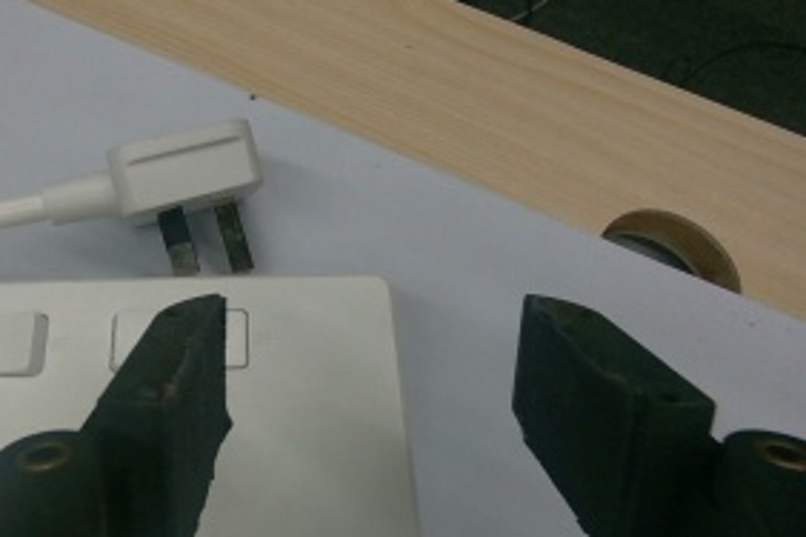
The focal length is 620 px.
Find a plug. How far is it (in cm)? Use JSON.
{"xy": [184, 172], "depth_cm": 14.6}
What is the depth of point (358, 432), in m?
0.132
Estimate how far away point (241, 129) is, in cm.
14.9
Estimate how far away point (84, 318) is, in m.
0.138
